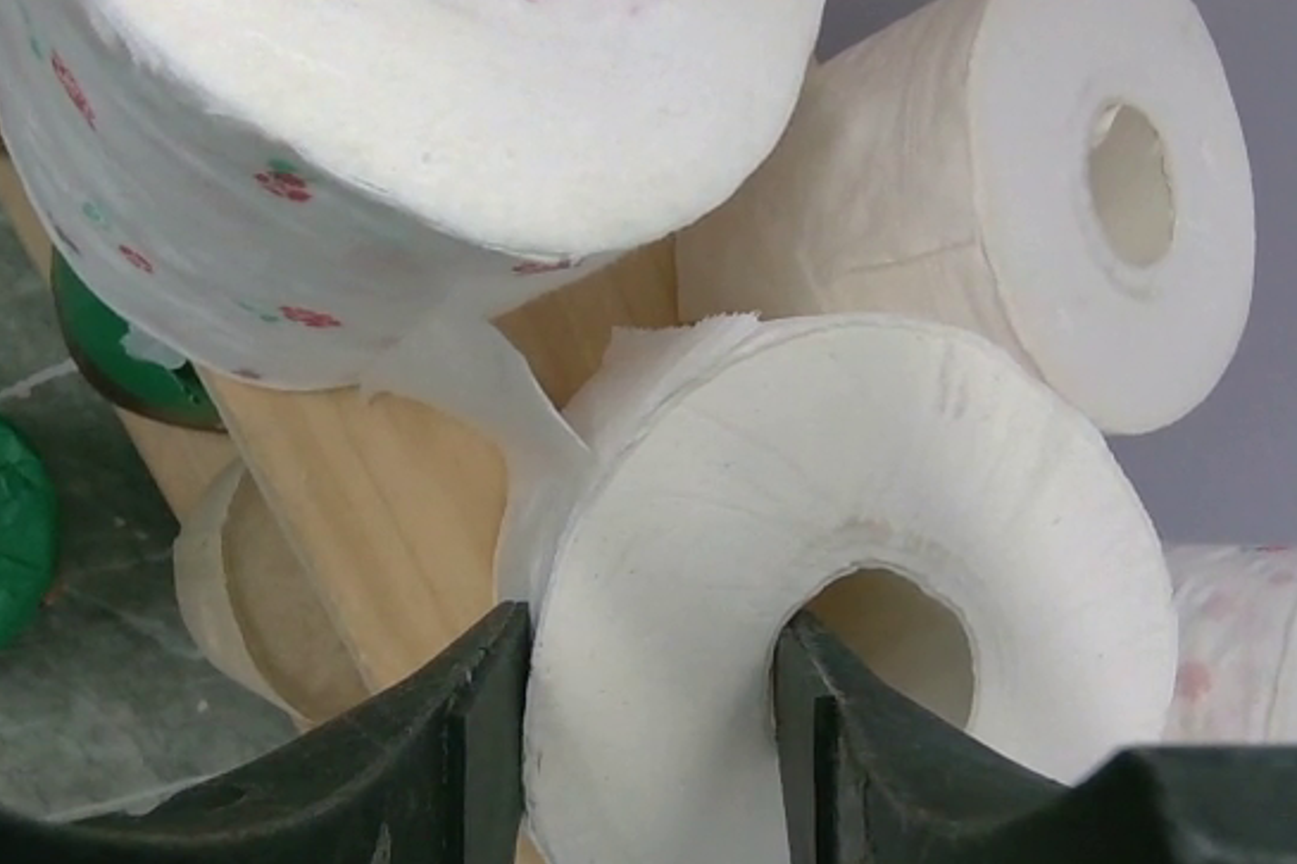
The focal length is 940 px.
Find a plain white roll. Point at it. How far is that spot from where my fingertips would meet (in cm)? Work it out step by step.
Where the fingertips would meet: at (676, 616), depth ≈ 14.9 cm
Plain white roll: at (781, 458), depth ≈ 12.6 cm
Forward = object depth - fingertip depth = 12.6 - 14.9 = -2.3 cm
Right of the fingertips ≈ 1.5 cm
Down from the fingertips ≈ -2.4 cm
Distance = √(forward² + right² + down²) = √((-2.3)² + 1.5² + (-2.4)²) = 3.6 cm
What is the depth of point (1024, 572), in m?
0.14
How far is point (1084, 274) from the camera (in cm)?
19.3
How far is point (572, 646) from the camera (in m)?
0.13
